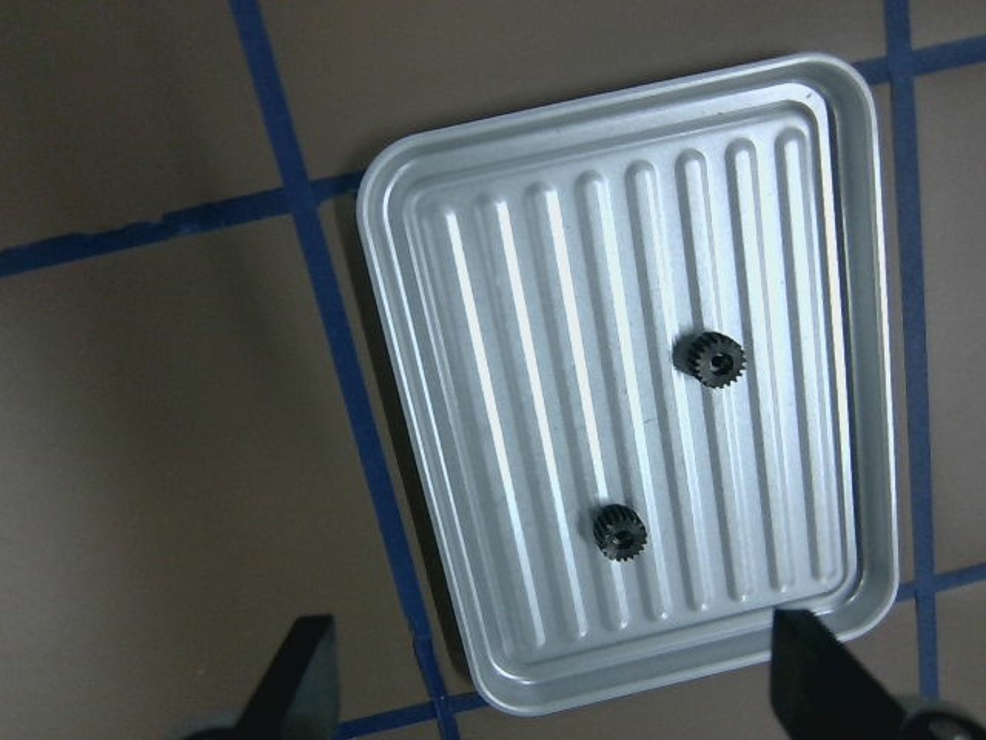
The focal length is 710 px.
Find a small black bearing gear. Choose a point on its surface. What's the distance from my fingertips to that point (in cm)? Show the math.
Where the fingertips would meet: at (550, 633), depth ≈ 16.0 cm
Small black bearing gear: at (618, 531), depth ≈ 30.5 cm
Ahead = object depth - fingertip depth = 30.5 - 16.0 = 14.5 cm
Right of the fingertips ≈ 3.9 cm
Down from the fingertips ≈ 1.1 cm
Straight-line distance = sqrt(ahead^2 + right^2 + down^2) = sqrt(14.5^2 + 3.9^2 + 1.1^2) = 15.1 cm
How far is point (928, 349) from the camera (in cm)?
31.3
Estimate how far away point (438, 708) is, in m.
0.335
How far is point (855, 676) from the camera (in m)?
0.117
